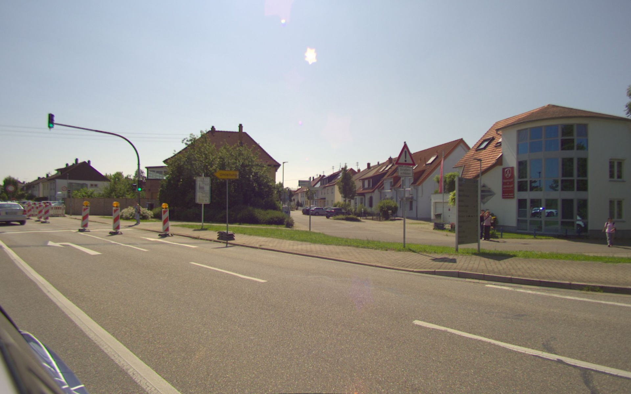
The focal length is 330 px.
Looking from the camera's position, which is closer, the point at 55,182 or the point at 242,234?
the point at 242,234

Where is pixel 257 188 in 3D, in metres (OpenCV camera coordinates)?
(-5.03, -0.71, 31.07)

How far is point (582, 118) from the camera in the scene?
22430mm

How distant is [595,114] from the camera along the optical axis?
24.4 m

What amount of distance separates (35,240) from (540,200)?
2963cm

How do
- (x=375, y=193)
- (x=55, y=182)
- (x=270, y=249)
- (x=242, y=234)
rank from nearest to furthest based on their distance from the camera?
(x=270, y=249) → (x=242, y=234) → (x=375, y=193) → (x=55, y=182)

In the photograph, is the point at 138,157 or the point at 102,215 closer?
the point at 138,157

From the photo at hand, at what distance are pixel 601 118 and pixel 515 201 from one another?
24.5 feet

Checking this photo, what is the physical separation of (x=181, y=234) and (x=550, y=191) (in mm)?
24706

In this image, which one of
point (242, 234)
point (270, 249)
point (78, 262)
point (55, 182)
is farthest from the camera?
point (55, 182)

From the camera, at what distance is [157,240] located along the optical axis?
49.0 feet

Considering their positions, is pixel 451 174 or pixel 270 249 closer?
pixel 270 249

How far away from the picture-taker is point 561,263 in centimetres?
831

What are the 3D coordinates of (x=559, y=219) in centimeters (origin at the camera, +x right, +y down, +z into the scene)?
(1740, 160, 2295)

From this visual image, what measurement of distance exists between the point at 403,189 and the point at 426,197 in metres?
4.52

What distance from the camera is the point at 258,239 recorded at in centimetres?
1471

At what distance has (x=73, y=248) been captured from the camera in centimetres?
1094

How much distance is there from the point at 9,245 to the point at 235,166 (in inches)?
859

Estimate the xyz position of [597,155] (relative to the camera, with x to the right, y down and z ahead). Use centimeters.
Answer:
(1990, -276, 2275)

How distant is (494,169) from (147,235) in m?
25.8

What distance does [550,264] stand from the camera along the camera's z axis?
8.32 m

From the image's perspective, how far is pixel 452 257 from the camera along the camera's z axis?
30.5 feet

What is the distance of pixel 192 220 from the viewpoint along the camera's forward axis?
28057 millimetres
